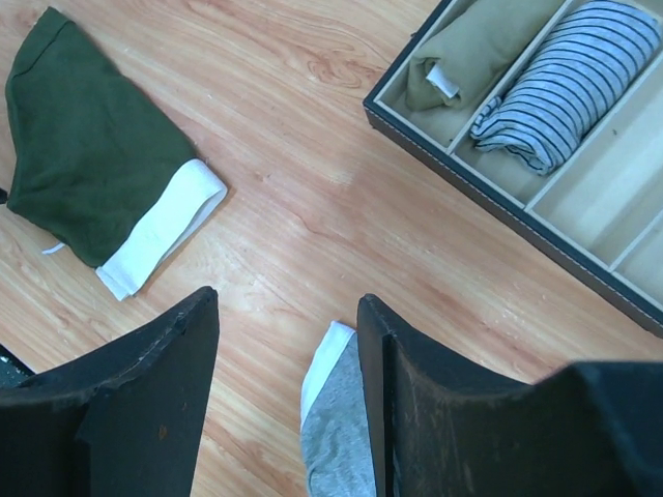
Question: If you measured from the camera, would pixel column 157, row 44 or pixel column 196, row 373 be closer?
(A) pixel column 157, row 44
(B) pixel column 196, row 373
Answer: B

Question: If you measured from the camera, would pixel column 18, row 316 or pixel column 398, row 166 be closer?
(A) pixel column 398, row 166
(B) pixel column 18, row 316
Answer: A

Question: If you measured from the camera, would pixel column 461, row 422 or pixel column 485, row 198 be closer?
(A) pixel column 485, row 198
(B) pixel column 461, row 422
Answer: B

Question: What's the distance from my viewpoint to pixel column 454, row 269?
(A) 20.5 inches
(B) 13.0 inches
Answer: B

